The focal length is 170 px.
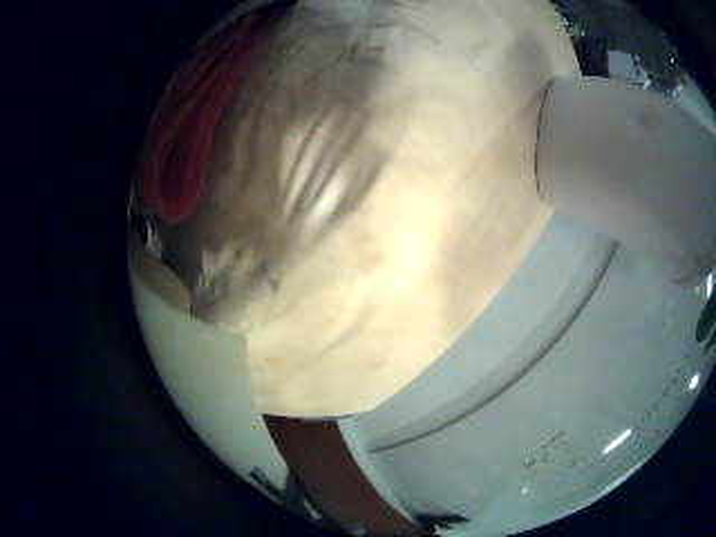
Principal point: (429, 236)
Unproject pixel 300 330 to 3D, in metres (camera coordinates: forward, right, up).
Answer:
(0.088, -0.089, -0.065)

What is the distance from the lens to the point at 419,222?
102 mm

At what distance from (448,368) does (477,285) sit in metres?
0.693

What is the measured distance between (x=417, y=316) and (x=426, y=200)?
0.368ft

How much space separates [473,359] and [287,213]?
0.780 metres

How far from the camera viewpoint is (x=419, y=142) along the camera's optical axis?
78 mm

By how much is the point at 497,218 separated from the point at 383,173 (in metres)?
0.109

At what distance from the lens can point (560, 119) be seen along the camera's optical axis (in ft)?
0.323

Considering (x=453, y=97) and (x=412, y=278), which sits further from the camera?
(x=412, y=278)

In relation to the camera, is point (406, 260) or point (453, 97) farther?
point (406, 260)

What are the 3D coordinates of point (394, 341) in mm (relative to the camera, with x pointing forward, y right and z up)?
(152, -35, -107)

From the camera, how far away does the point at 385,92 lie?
5.8 cm

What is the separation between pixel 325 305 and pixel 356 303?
2.1 cm

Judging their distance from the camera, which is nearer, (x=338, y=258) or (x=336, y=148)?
(x=336, y=148)

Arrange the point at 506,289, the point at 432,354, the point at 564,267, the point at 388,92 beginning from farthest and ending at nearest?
the point at 506,289
the point at 564,267
the point at 432,354
the point at 388,92

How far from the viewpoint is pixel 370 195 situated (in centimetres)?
7.9

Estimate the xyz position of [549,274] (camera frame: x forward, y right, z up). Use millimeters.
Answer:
(540, 451, -142)

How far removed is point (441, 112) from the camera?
7.6 cm

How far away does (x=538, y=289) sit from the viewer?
0.547m

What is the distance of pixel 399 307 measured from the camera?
13.0 cm

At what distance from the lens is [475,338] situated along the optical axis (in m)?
0.618

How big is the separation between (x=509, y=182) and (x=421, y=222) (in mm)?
86

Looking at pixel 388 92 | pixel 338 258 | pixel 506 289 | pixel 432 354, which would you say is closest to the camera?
pixel 388 92
